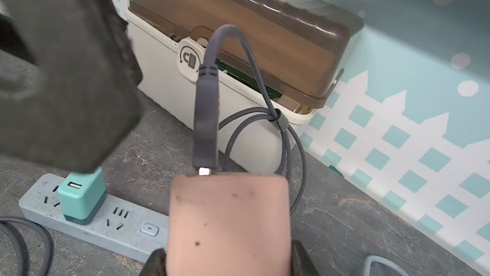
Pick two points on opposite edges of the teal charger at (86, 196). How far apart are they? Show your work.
Physical size ≈ 4.4 cm
Edge pixels: (60, 202), (105, 193)
Size in the image = √((105 - 60)² + (202 - 193)²) = 46 px
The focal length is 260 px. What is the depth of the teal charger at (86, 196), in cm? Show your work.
Distance = focal length · physical size / size in the image = 260 · 4.4 / 46 = 24.9 cm
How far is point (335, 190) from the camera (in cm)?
43.4
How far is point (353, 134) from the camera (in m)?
0.47
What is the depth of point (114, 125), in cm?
4.5
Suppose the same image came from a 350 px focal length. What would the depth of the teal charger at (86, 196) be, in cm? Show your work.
Distance = focal length · physical size / size in the image = 350 · 4.4 / 46 = 33.5 cm
